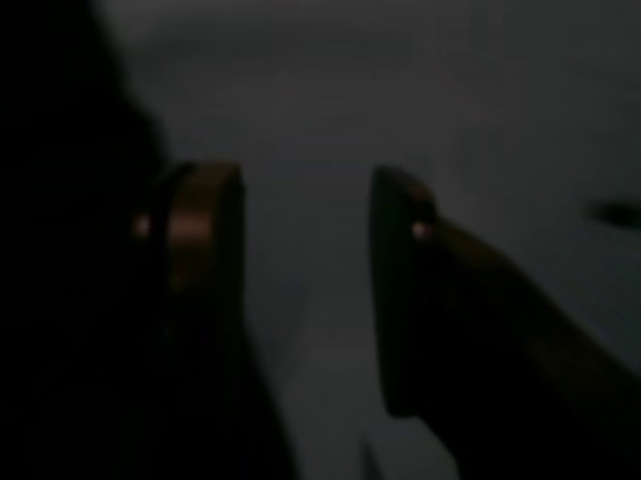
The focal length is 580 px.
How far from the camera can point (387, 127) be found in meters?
0.213

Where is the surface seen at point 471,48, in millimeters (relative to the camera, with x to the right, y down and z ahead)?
(56, -72, 217)

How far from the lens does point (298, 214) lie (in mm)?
208

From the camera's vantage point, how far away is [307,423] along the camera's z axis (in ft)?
0.628

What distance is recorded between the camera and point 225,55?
0.734 feet

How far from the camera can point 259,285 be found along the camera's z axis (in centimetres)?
20.3

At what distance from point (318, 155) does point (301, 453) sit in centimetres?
10.4

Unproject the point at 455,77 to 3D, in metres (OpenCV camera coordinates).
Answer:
(0.049, -0.060, 0.215)

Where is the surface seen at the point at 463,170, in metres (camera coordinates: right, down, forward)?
(0.050, -0.025, 0.208)

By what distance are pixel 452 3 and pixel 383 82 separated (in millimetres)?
41

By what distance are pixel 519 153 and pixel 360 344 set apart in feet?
0.288

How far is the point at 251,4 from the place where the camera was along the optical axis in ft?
0.746

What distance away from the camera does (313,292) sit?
0.201m

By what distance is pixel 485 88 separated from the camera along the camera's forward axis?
0.213 metres

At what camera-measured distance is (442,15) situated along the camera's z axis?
0.220 m

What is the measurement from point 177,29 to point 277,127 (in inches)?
2.32

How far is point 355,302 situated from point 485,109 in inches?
3.33
